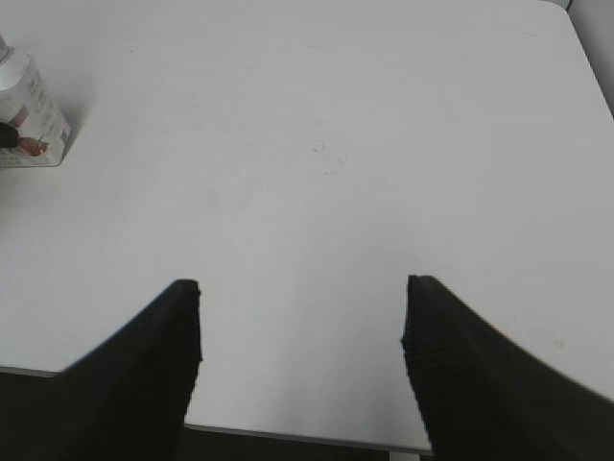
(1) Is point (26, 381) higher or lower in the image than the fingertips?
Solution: lower
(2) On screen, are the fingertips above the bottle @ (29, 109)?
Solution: no
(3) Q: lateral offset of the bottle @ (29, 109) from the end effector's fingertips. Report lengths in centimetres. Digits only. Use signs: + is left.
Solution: 22.5
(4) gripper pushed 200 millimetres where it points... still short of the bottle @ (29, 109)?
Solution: yes
